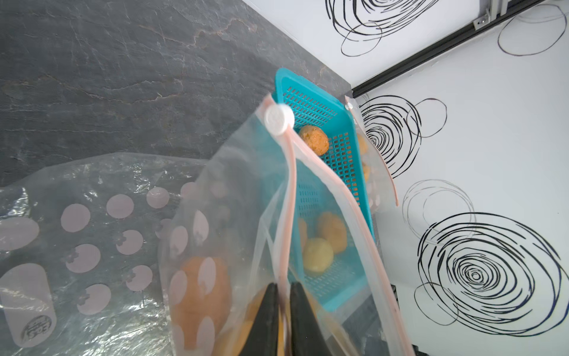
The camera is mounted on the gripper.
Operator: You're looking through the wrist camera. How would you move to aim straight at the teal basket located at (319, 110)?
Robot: Right 7.8 cm and up 1.9 cm.
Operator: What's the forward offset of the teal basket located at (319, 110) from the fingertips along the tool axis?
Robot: ~38.1 cm.
